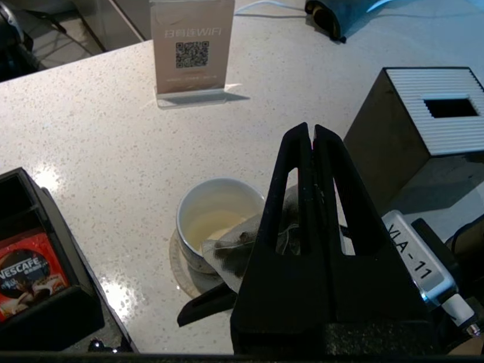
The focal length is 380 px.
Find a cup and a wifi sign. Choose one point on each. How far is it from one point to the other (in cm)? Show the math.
Cup: at (219, 217), depth: about 41.9 cm
Wifi sign: at (191, 48), depth: about 49.8 cm
Offset across the image: about 21.6 cm
Depth offset = 49.8 - 41.9 = 7.9 cm
Distance = sqrt(offset across the image^2 + depth offset^2) = sqrt(21.6^2 + 7.9^2) = 23.0 cm
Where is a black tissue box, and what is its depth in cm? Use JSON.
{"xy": [429, 129], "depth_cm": 41.7}
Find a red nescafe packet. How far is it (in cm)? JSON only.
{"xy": [14, 281], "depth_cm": 33.3}
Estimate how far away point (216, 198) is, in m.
0.403
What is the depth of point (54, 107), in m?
0.500
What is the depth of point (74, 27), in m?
1.528
